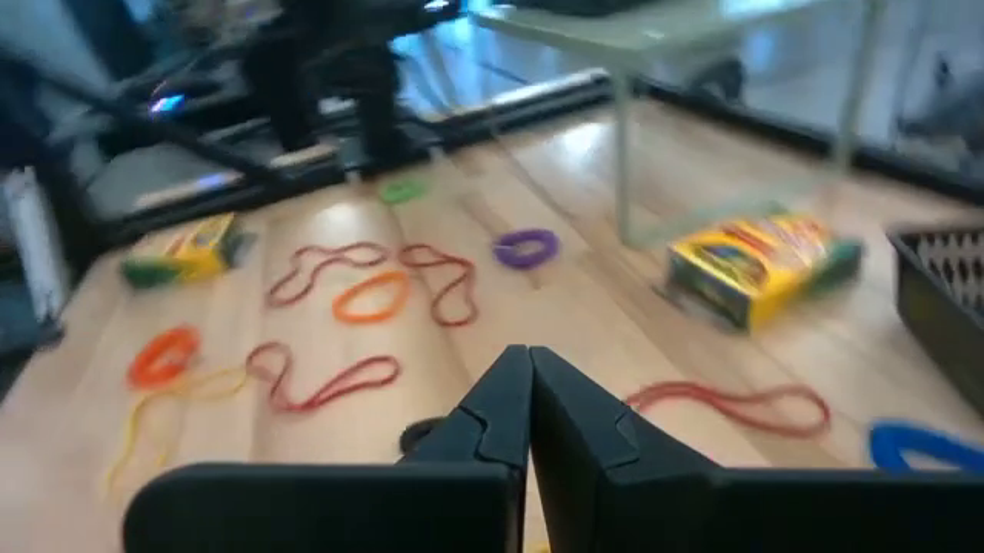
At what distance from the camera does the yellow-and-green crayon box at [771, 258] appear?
31.8 centimetres.
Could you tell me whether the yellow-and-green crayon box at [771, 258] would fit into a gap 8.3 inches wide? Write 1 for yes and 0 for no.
1
